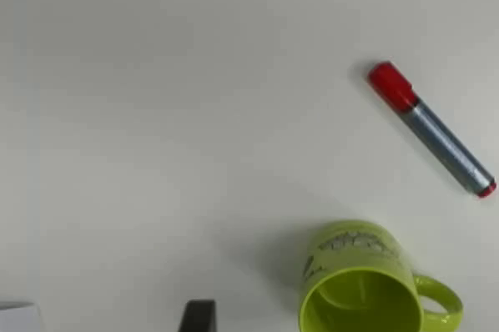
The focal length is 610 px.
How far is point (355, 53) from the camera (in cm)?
44.2
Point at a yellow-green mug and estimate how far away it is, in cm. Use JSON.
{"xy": [365, 319], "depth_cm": 49.2}
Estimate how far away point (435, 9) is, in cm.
42.7
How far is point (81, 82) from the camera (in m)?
0.467
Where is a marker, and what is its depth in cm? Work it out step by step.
Position in the image: (387, 79)
Edge pixels: (374, 66), (489, 194)
Size in the image = sqrt((489 - 374)^2 + (194 - 66)^2) = 172 px
Actual size ≈ 12.7 cm
Distance = focal length * actual size / size in the image = 610 * 12.7 / 172 = 45.0 cm
